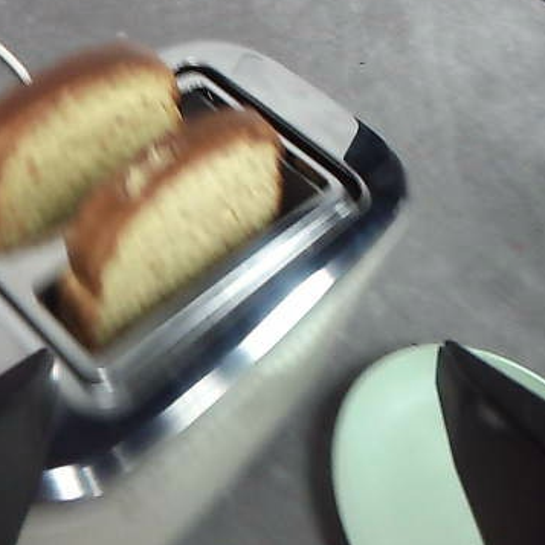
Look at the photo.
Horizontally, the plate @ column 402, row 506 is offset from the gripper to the right.
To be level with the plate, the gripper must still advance 0.217 m.
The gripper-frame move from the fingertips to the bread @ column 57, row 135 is 0.075 m to the left, 0.000 m up and 0.153 m forward.
